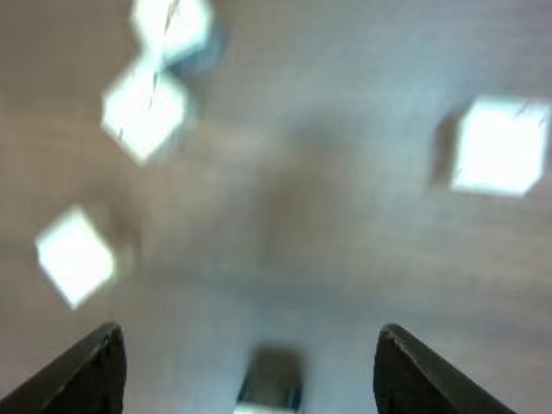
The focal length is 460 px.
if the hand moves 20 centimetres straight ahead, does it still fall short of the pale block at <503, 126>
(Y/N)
N
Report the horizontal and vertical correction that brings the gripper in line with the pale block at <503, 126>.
9.7 centimetres right, then 1.8 centimetres up
